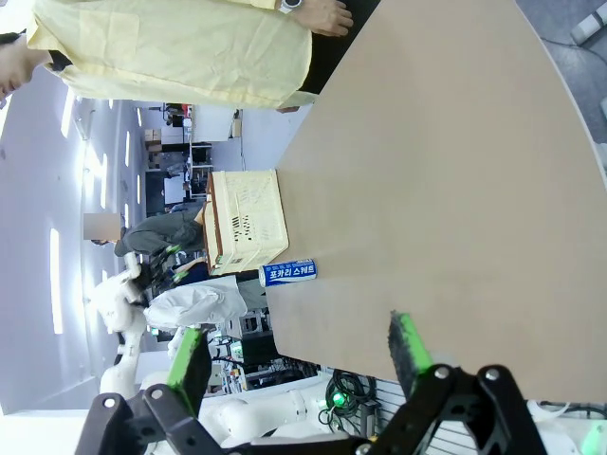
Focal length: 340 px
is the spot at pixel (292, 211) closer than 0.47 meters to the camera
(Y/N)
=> N
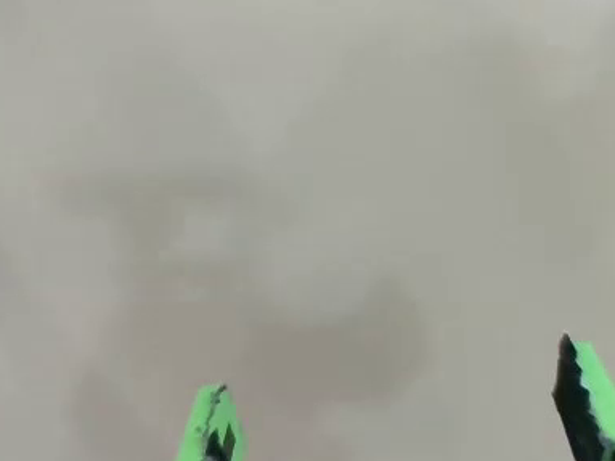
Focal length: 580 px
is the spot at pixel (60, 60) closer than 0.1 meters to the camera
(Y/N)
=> N
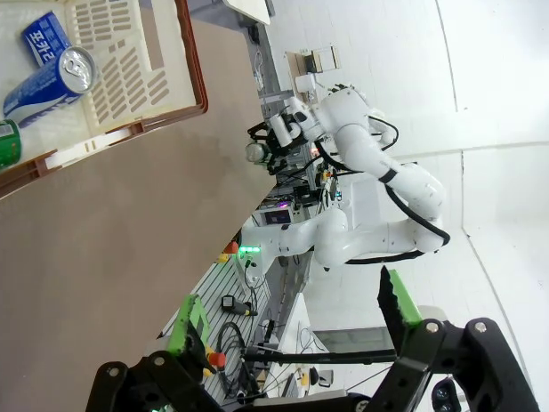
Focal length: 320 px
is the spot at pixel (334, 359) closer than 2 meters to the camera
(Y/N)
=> Y
